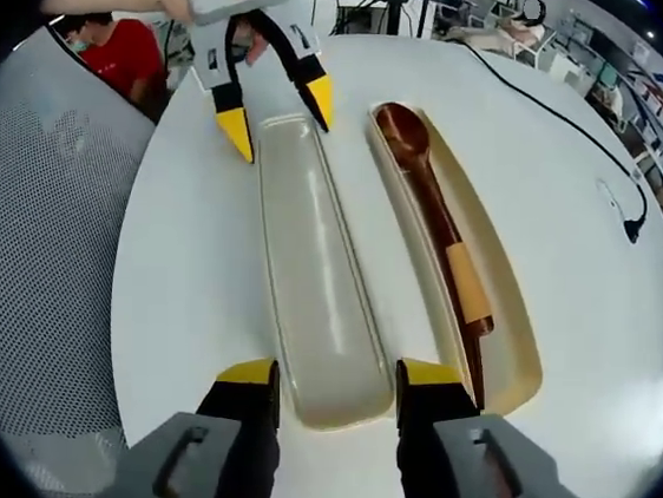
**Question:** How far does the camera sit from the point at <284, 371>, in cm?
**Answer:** Estimated at 12.0 cm.

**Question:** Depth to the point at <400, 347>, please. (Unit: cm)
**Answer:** Roughly 12.5 cm from the viewpoint.

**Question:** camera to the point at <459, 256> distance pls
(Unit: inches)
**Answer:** 5.1 in, roughly.

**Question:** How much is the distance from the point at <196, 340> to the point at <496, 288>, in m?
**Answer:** My estimate is 0.181 m.

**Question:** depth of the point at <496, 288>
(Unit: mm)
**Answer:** 122 mm.

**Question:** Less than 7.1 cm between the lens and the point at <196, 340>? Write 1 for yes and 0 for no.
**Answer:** 0

